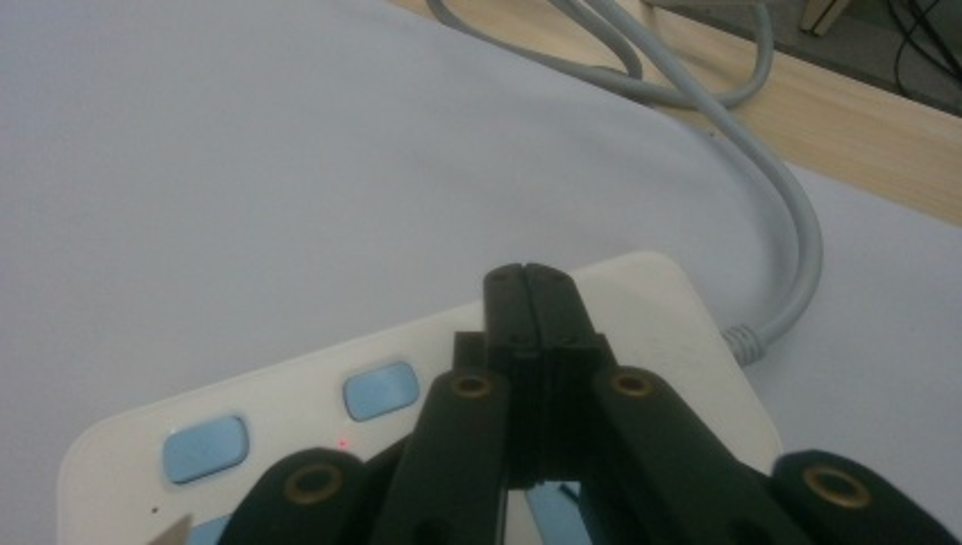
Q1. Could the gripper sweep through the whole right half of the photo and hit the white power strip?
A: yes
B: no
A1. B

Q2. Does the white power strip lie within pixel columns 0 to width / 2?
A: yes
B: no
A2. A

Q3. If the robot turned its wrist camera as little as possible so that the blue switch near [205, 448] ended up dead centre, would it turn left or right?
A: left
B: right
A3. A

